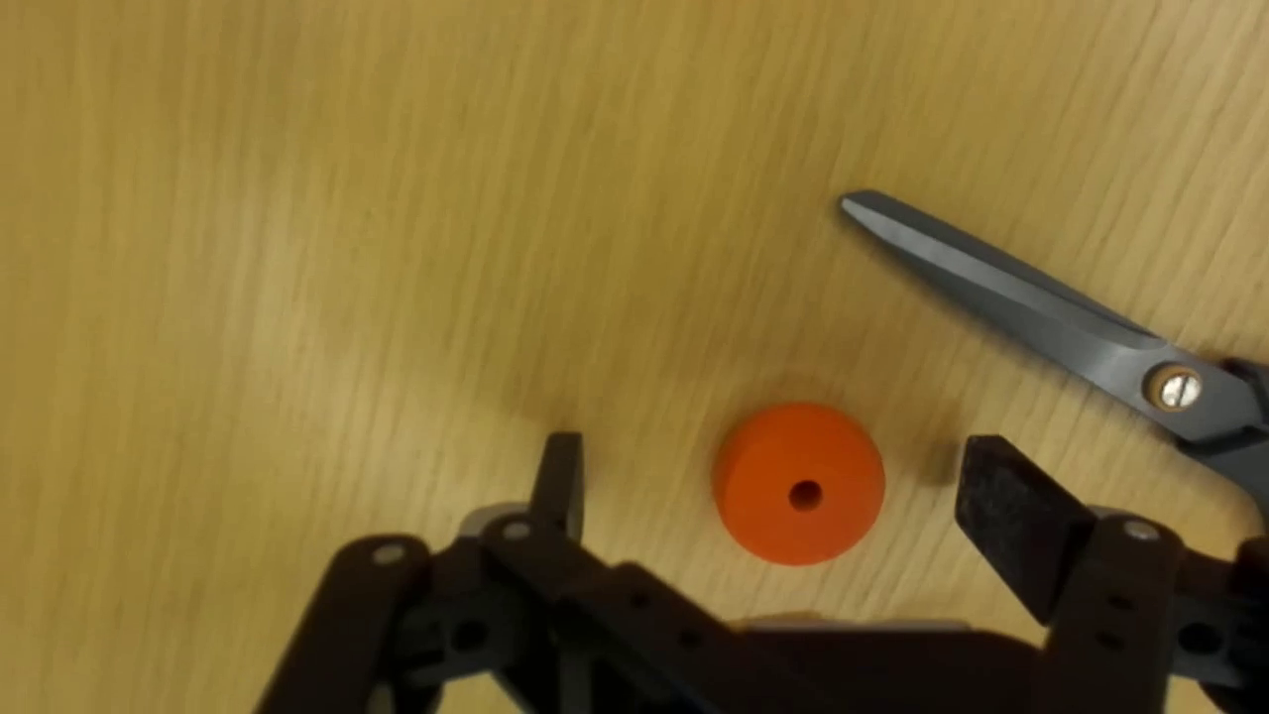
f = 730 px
In the real world, how wide is the round orange block? Use a full sentence.
The width across the round orange block works out to 3.6 cm.
what's the real distance the tabletop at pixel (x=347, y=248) to the round orange block at pixel (x=798, y=471)
Use a full sentence.
The tabletop and the round orange block sit about 10.3 cm from each other.
So how far away from us is the tabletop in this picture? Use a full sentence.
In camera coordinates, the tabletop has a depth of 14.5 cm.
